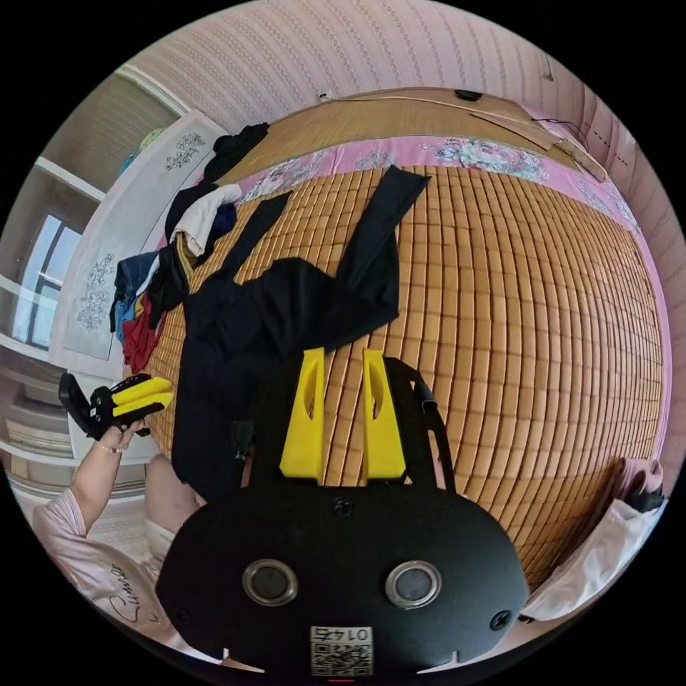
Tell me how much more distant the surface at 244,266 is than the surface at 406,320. Answer in metres.
about 0.14 m
From this vantage point, how far off is the surface at 486,354, in metres?
about 0.21 m
What is the depth value of the surface at 231,250, in metres?
about 0.41 m
What's the distance to the surface at 226,259 from the camera position, in metres?
about 0.42 m
Compare the depth of the surface at 330,354 and the surface at 214,314. Which is farther?
the surface at 214,314
Based on this photo, what's the distance between the surface at 231,250 and the surface at 330,354, in metres?
about 0.39 m
